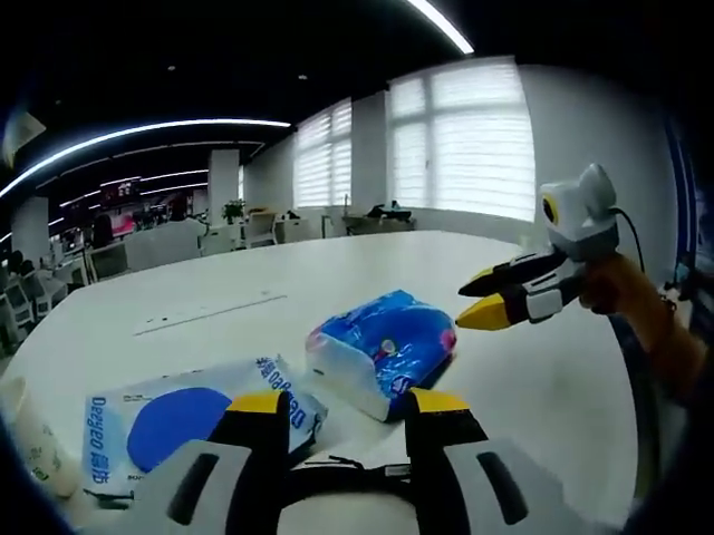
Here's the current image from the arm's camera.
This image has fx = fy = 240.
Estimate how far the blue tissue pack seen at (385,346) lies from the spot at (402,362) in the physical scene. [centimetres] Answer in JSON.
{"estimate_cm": 2.2}
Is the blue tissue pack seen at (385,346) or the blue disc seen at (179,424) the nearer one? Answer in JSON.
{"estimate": "blue disc"}
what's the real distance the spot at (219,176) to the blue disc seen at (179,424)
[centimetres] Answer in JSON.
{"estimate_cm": 649.3}
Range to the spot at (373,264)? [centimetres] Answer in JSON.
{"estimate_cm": 66.3}
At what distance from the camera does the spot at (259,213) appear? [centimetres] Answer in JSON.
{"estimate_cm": 282.8}
